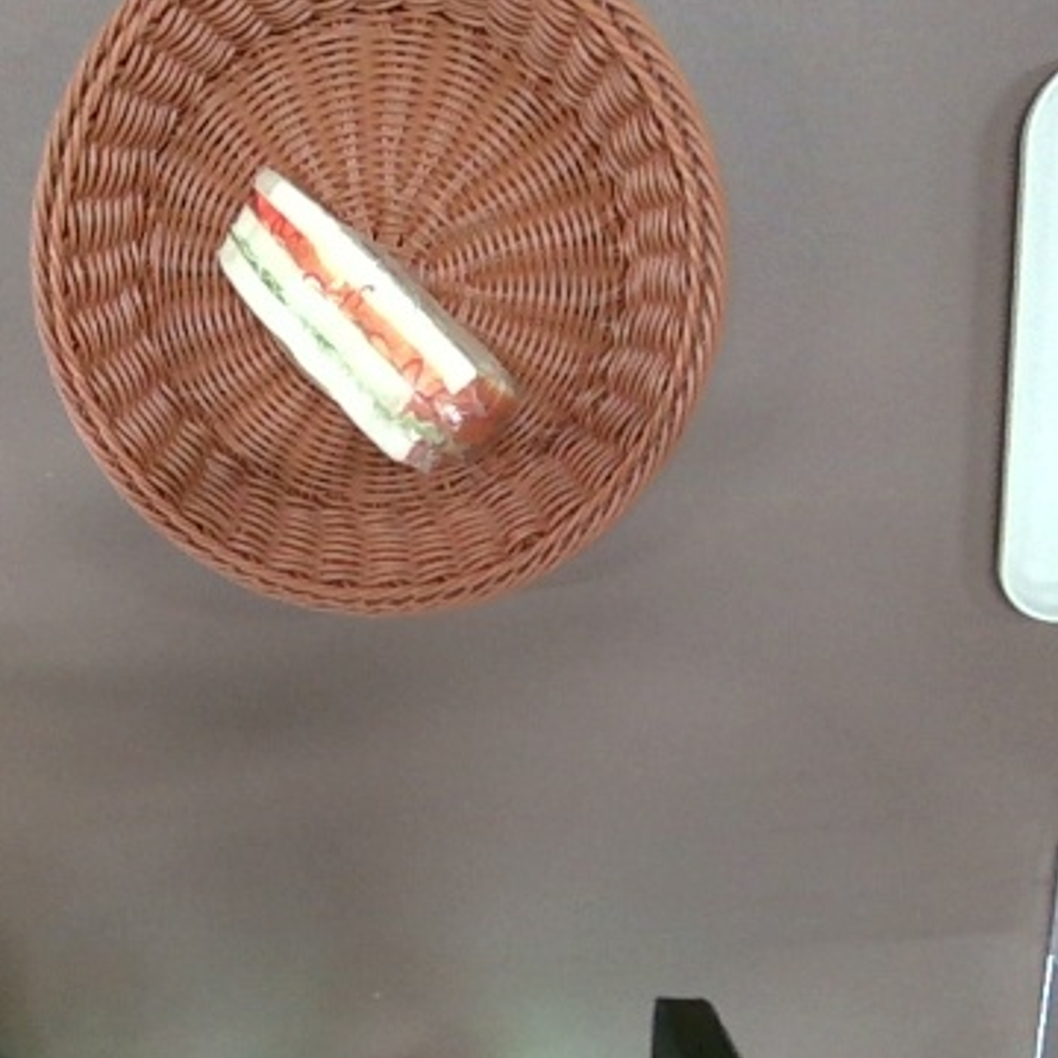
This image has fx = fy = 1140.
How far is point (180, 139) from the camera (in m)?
0.497
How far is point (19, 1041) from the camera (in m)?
0.707
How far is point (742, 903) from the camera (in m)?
0.661
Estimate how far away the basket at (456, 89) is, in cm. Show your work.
Real size ≈ 28.9 cm
Edge pixels: (33, 271), (721, 271)
Size in the image = 721 - 33 = 688 px
Distance = focal length * real size / size in the image = 1140 * 28.9 / 688 = 47.9 cm
